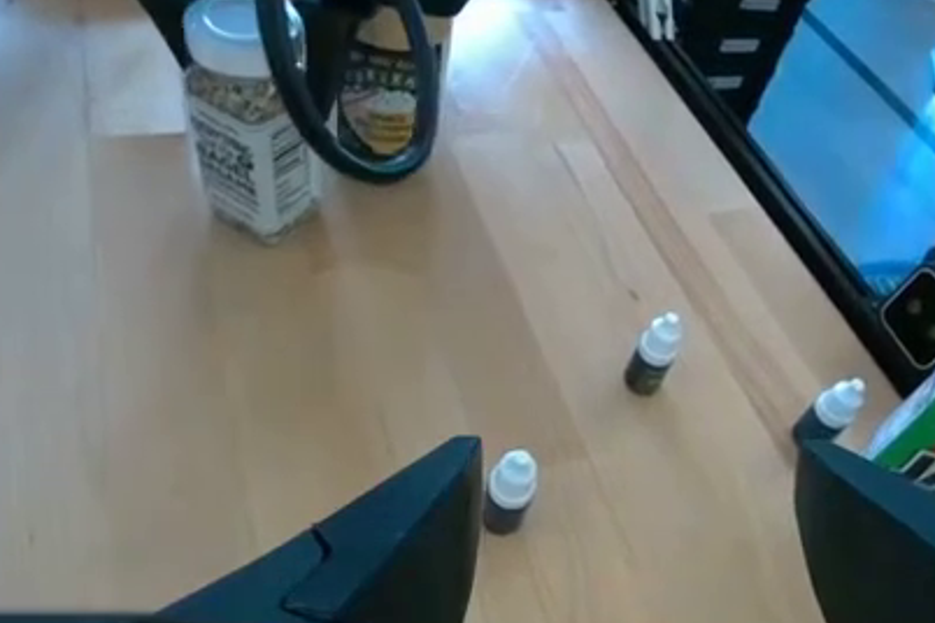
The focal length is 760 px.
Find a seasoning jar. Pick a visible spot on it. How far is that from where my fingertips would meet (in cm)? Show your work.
Where the fingertips would meet: pixel (637, 471), depth ~ 11.0 cm
Seasoning jar: pixel (259, 170), depth ~ 34.1 cm
Ahead = object depth - fingertip depth = 34.1 - 11.0 = 23.1 cm
Right of the fingertips ~ -15.0 cm
Down from the fingertips ~ -9.6 cm
Straight-line distance = sqrt(ahead**2 + right**2 + down**2) = sqrt(23.1**2 + (-15.0)**2 + (-9.6)**2) = 29.2 cm
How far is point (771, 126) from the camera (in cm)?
212.8
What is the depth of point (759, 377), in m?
0.395
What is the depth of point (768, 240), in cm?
46.9
